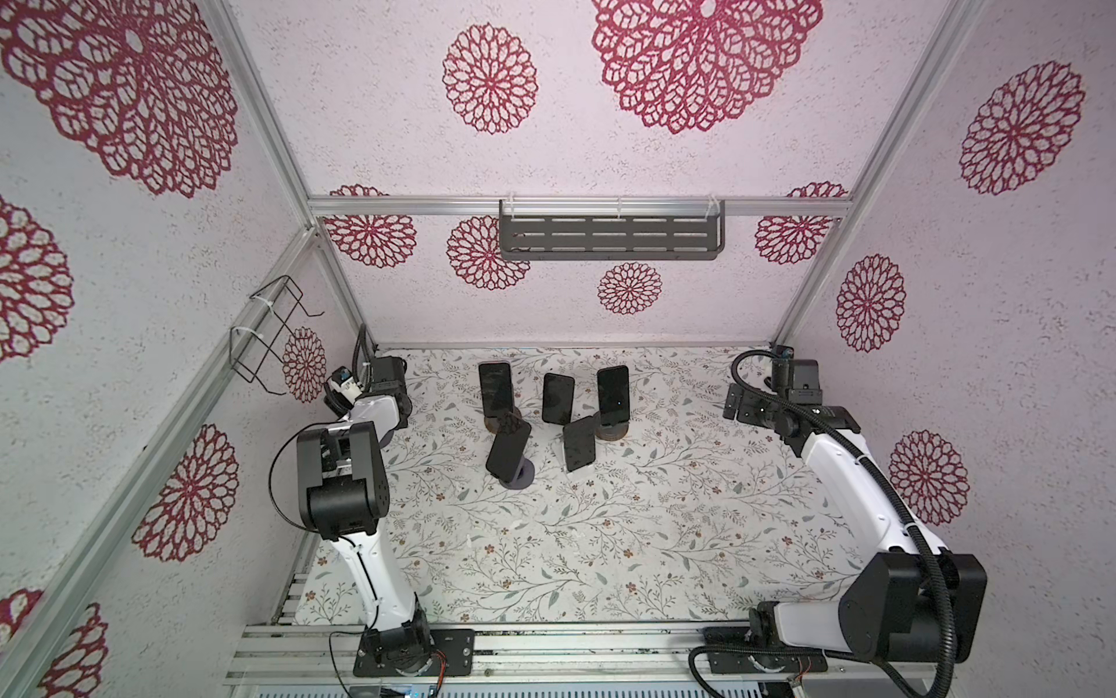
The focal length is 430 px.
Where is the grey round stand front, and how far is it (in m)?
(525, 473), 0.984 m
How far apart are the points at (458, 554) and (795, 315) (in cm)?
105.1
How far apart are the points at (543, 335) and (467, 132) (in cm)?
55.9
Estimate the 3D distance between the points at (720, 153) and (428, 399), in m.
0.87
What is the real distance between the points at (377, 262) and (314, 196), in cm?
18.9
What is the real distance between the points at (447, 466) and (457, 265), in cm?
49.4
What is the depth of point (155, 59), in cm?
60.6
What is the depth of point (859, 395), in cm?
97.1
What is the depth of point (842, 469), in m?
0.52
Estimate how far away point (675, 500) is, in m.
0.94
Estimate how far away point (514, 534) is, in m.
0.89
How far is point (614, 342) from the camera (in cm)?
127.7
